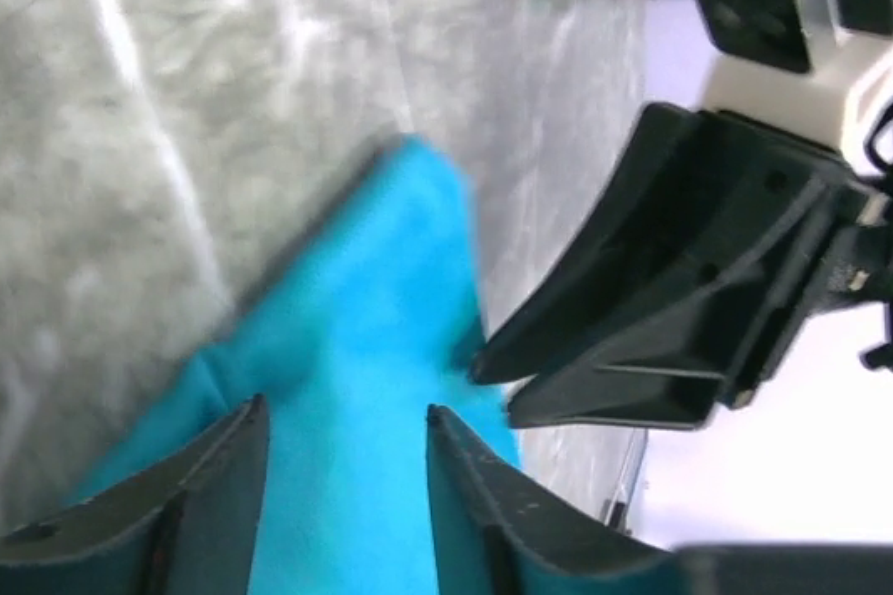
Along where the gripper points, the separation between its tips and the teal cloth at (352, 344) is 39 millimetres.
